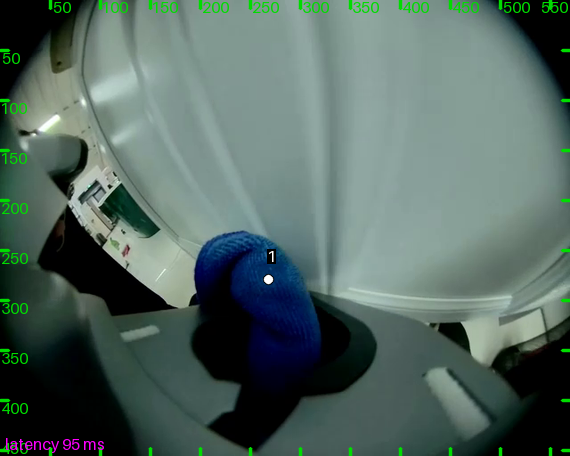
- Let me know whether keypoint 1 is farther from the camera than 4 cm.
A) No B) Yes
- B
